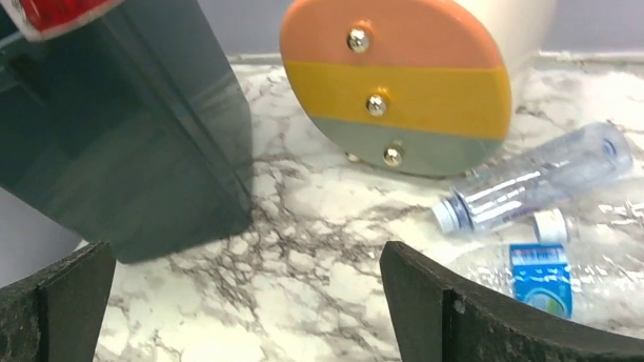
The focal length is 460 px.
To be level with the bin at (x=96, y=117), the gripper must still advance 24.3 cm.
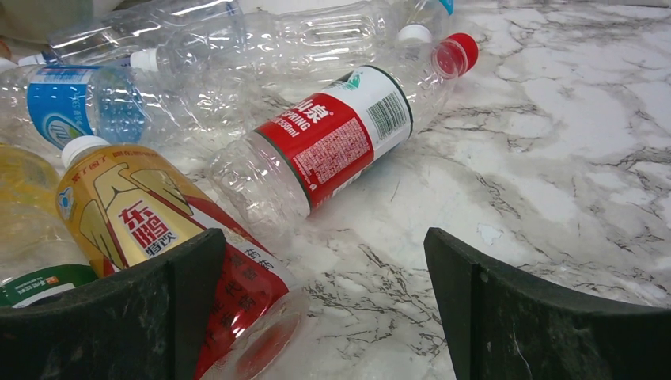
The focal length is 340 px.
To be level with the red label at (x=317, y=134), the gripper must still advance 7.0 cm.
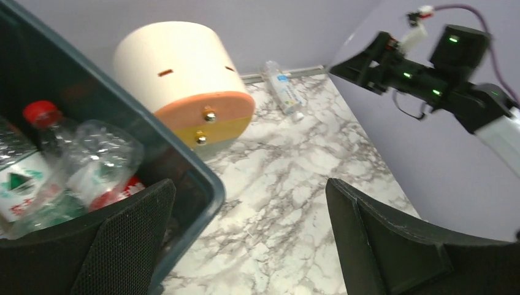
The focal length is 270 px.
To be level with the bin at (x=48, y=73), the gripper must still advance 16.9 cm.
